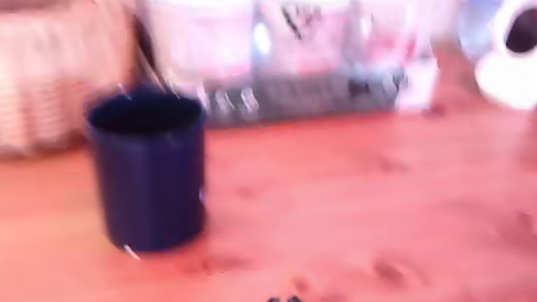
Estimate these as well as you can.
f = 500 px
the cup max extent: 12.1 cm
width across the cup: 7.0 cm
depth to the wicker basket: 38.5 cm
